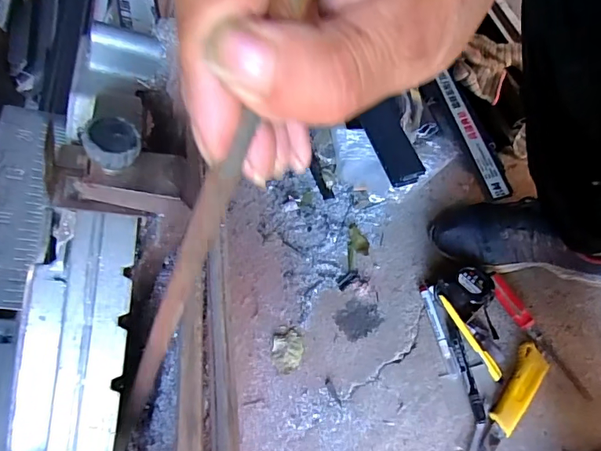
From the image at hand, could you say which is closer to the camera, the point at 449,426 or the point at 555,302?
the point at 449,426

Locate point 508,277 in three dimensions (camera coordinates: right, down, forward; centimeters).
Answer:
(30.9, 7.7, 65.7)

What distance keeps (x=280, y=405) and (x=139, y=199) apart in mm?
408

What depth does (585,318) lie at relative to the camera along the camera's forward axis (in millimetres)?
623

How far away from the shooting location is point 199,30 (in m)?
0.120

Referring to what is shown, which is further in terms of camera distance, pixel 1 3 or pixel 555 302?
pixel 1 3

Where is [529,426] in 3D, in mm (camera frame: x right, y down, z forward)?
(285, 250, 542)

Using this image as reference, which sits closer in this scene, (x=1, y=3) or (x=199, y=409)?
(x=199, y=409)

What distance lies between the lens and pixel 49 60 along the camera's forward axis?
0.809m

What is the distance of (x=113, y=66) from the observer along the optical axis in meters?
0.410

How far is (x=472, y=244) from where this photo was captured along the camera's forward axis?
0.648m

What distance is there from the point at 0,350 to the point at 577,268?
26.36 inches

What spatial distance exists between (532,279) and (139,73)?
1.892 feet

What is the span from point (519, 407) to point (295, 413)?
10.95 inches

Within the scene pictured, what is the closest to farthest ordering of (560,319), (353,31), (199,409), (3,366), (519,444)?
(353,31), (199,409), (3,366), (519,444), (560,319)

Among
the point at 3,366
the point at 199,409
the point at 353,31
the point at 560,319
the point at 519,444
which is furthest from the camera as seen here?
the point at 560,319

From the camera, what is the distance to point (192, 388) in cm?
21.9

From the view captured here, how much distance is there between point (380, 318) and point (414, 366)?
0.078m

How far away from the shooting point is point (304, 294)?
643 millimetres

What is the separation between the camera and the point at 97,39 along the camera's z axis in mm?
396

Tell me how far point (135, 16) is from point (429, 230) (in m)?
0.473

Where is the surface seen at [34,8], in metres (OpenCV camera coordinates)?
(-0.457, -0.375, 0.844)

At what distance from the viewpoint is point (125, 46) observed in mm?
403
